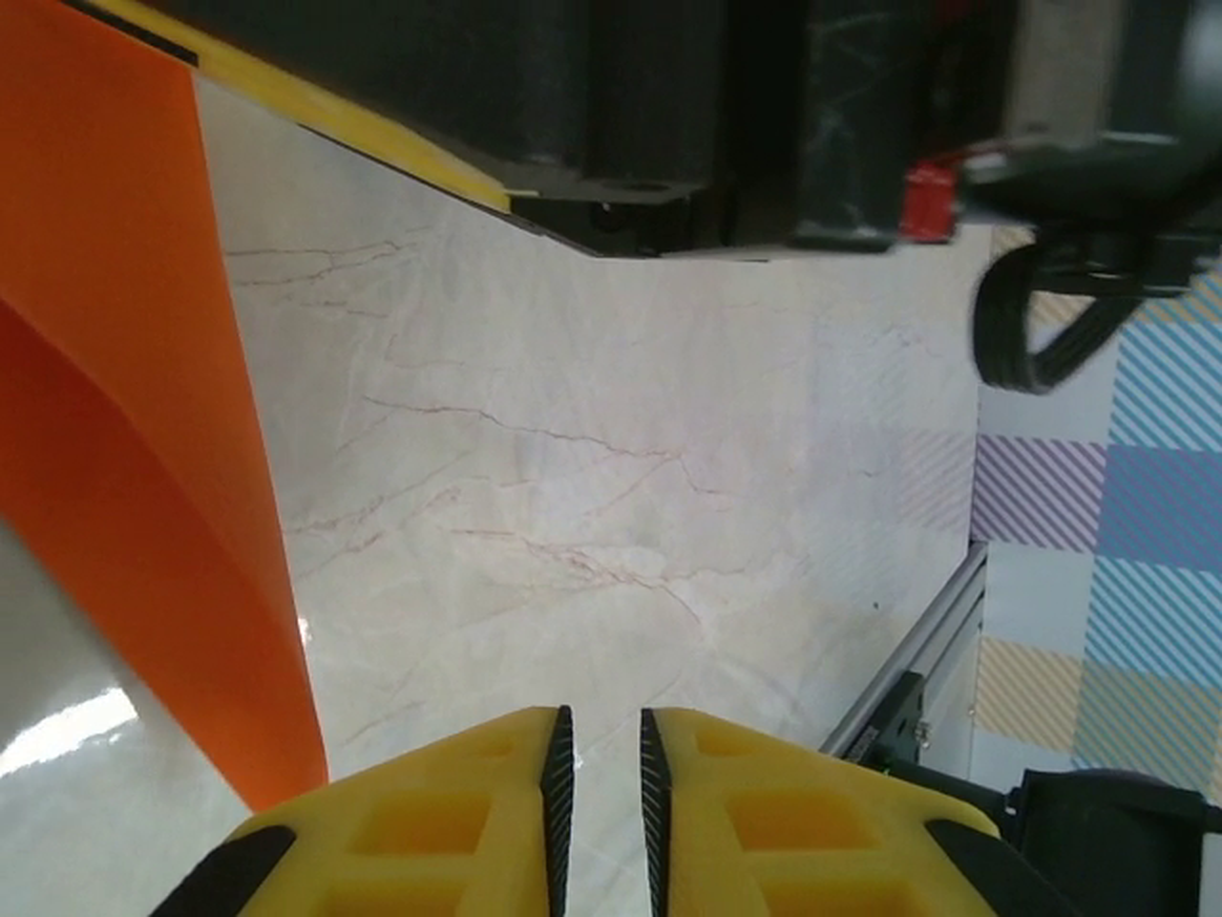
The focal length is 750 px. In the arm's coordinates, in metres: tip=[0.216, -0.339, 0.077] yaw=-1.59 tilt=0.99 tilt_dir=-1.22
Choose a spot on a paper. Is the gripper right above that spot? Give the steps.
Paper: pixel (134, 421)
Spot straight below the gripper: (319, 641)
Error right in the picture ~ -0.027 m
Error up in the picture ~ 0.039 m
Picture right, in the arm's axes = (cos(yaw), sin(yaw)) = (cos(-1.59), sin(-1.59)) = (-0.019, -1.000)
Picture up, in the arm's axes = (-sin(yaw), cos(yaw)) = (1.000, -0.019)
Move = error right * picture right + error up * picture up = -0.027 * (-0.019, -1.000) + 0.039 * (1.000, -0.019) = (0.040, 0.026) m
Goal = tip + move = (0.216, -0.339) + (0.040, 0.026) = (0.256, -0.313) m
Length of the move = sqrt(0.040**2 + 0.026**2) = 0.048 m
Lined up (within 0.02 m)? 0.048 >= 0.02, so no
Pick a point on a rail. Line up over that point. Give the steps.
Rail: pixel (921, 663)
Spot straight below the gripper: (319, 641)
Error right in the picture ~ 0.406 m
Error up in the picture ~ -0.147 m
Picture right, in the arm's axes = (cos(yaw), sin(yaw)) = (cos(-1.59), sin(-1.59)) = (-0.019, -1.000)
Picture up, in the arm's axes = (-sin(yaw), cos(yaw)) = (1.000, -0.019)
Move = error right * picture right + error up * picture up = 0.406 * (-0.019, -1.000) + (-0.147) * (1.000, -0.019) = (-0.155, -0.403) m
Goal = tip + move = (0.216, -0.339) + (-0.155, -0.403) = (0.061, -0.742) m
Length of the move = sqrt((-0.155)**2 + (-0.403)**2) = 0.432 m
Lined up already (within 0.02 m)? 0.432 >= 0.02, so no
